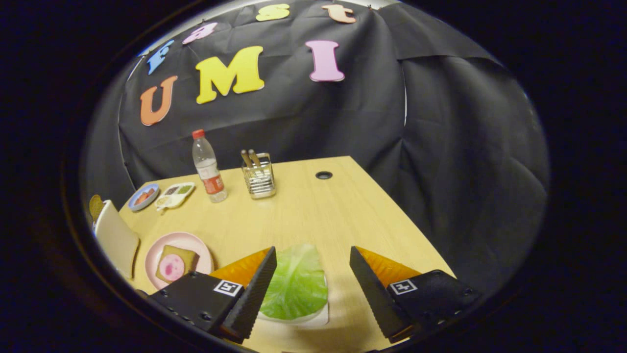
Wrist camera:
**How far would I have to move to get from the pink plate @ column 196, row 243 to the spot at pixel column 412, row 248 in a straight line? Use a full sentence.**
The estimated distance from the spot at pixel column 412, row 248 to the pink plate @ column 196, row 243 is 43.2 cm.

